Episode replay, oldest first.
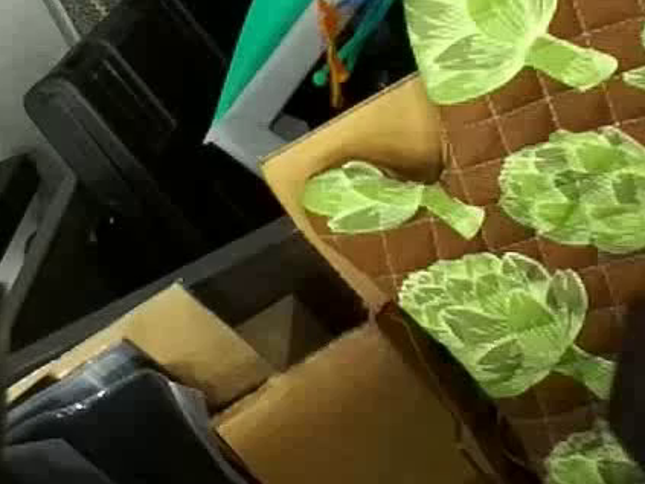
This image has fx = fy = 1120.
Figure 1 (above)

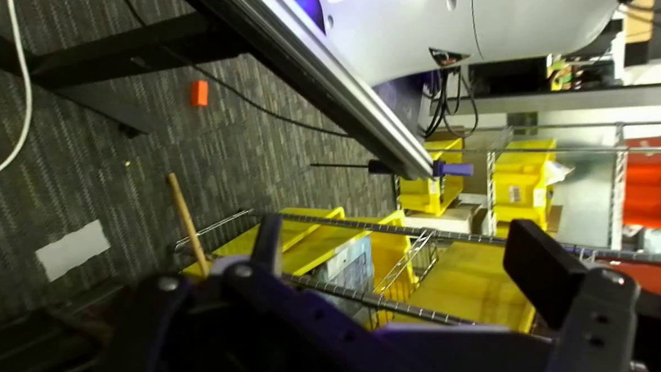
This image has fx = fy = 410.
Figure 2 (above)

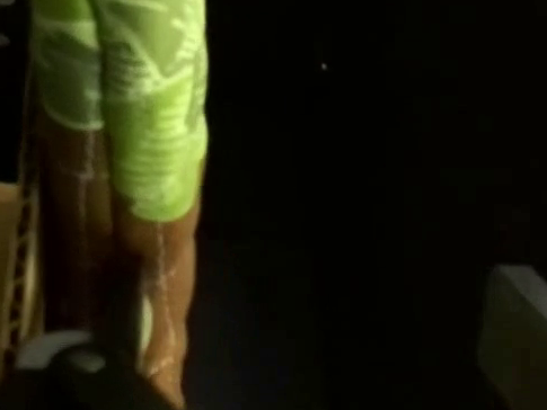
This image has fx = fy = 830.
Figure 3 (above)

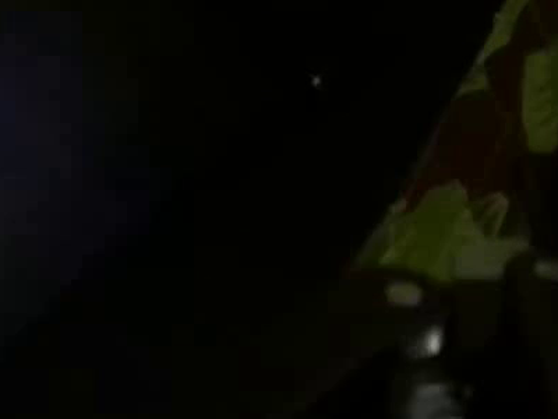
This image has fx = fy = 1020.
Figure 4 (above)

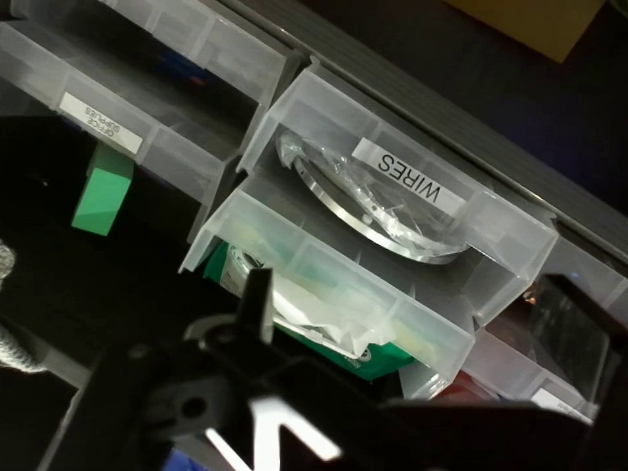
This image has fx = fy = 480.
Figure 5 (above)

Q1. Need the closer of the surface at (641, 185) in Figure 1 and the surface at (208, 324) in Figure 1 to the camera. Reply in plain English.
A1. It's the surface at (641, 185) in Figure 1.

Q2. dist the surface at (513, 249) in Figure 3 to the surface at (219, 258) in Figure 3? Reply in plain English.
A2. Close to 29 cm.

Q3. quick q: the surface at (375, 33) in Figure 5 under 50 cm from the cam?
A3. no

